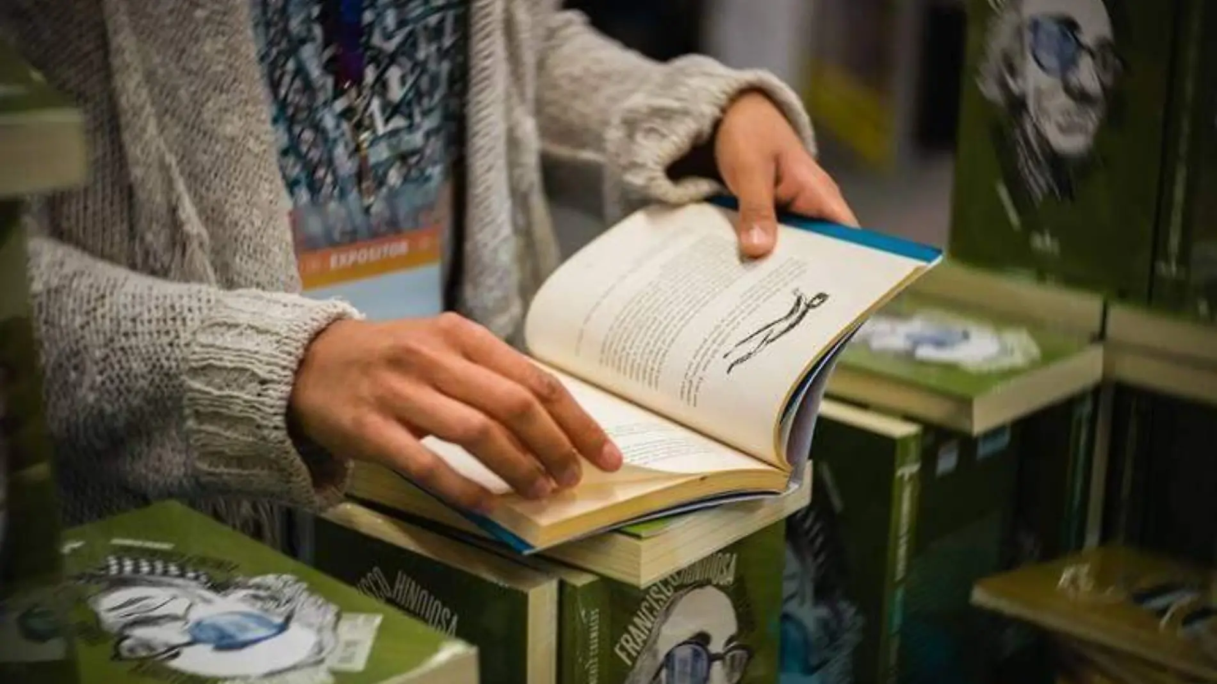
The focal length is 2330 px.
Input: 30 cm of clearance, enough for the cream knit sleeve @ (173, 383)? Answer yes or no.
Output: yes
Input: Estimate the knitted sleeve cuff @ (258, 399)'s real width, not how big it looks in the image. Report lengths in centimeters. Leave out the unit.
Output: 8.5
